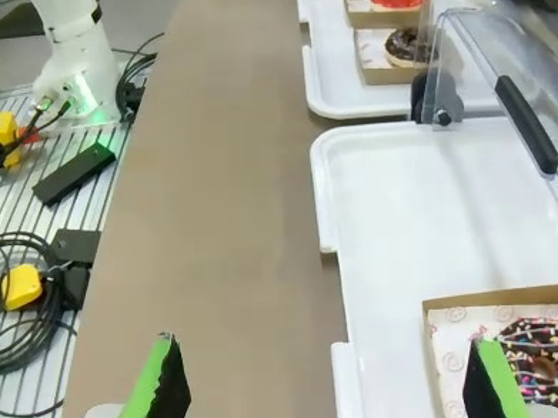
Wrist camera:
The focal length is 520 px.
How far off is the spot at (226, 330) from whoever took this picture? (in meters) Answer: About 0.455 m
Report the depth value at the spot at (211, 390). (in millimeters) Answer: About 415 mm
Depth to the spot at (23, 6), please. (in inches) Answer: About 143.2 in
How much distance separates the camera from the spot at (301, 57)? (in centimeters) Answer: About 77.0 cm
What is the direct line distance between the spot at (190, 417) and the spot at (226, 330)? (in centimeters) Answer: About 8.8 cm
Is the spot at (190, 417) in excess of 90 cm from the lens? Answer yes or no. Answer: No
